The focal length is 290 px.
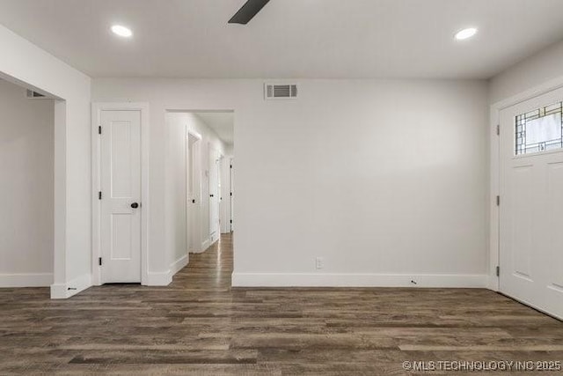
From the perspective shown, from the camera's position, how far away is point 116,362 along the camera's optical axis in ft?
6.42

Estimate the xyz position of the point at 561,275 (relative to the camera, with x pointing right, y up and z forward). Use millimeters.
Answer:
(2501, -777, 2607)

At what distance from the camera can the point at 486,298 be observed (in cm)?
316

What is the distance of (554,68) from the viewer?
2662 mm

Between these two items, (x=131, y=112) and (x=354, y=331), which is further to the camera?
(x=131, y=112)

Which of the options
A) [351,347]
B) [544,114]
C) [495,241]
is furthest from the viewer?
[495,241]

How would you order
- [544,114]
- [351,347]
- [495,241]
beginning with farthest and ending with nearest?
1. [495,241]
2. [544,114]
3. [351,347]

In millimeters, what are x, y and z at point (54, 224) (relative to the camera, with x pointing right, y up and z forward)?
(-2624, -416, 3371)

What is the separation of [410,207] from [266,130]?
77.3 inches

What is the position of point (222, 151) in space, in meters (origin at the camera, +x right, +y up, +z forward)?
(-1.60, 0.97, 7.86)

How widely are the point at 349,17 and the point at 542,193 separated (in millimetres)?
2444

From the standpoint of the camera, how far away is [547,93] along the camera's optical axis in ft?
8.96

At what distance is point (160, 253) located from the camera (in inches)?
138

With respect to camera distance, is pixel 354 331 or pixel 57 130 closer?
pixel 354 331

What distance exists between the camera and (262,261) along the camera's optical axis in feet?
11.5

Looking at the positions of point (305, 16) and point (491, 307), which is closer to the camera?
point (305, 16)

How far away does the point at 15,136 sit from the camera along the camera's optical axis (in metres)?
3.44

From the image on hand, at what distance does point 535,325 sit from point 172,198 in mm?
4006

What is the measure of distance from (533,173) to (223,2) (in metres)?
3.23

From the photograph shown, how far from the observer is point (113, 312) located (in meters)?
2.75

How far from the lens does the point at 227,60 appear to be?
3023mm

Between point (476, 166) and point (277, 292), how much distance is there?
279 cm

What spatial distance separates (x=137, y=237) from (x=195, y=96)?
6.01ft
